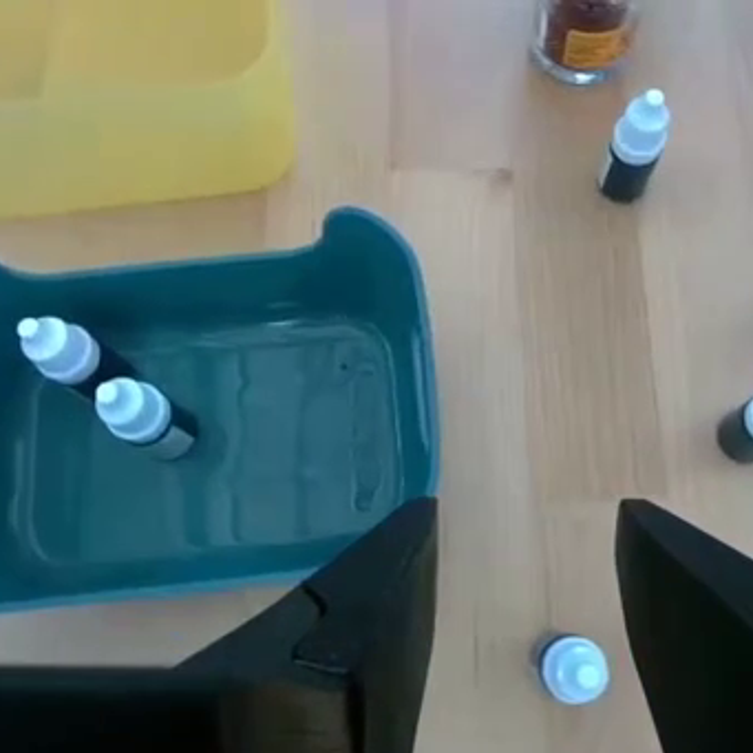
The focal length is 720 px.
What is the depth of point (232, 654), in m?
0.060
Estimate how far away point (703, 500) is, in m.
0.244
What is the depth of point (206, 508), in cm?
23.9
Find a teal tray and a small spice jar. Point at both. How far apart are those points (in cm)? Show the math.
Teal tray: at (279, 341), depth ≈ 25.6 cm
Small spice jar: at (581, 43), depth ≈ 27.2 cm
Difference across the image ≈ 16.0 cm
Depth difference = 27.2 - 25.6 = 1.6 cm
Straight-line distance = √(difference across the image² + depth difference²) = √(16.0² + 1.6²) = 16.1 cm
